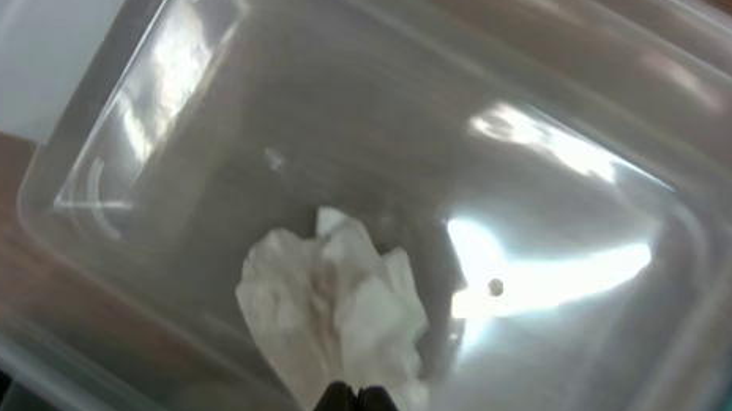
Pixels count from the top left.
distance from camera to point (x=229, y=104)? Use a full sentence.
Point (x=229, y=104) lies at roughly 249 millimetres from the camera.
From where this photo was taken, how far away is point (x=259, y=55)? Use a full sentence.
The z-distance from the camera to point (x=259, y=55) is 249 millimetres.
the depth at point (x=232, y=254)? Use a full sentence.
The distance from the camera to point (x=232, y=254) is 245 millimetres.
